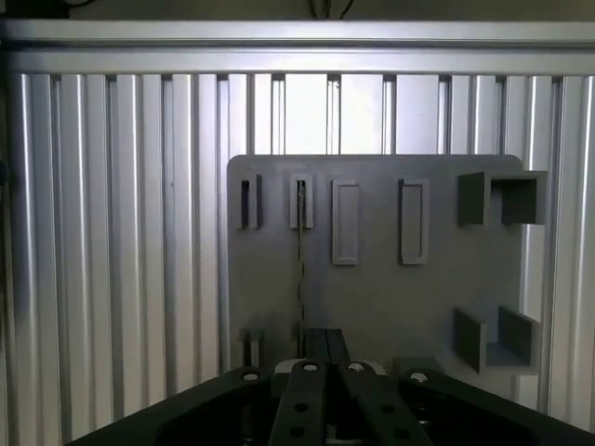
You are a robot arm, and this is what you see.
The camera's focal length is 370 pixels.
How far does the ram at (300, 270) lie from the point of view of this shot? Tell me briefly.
About 25.7 cm.
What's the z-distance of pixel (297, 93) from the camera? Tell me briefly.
That's 26.1 cm.
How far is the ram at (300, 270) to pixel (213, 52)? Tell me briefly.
Around 16.8 cm.
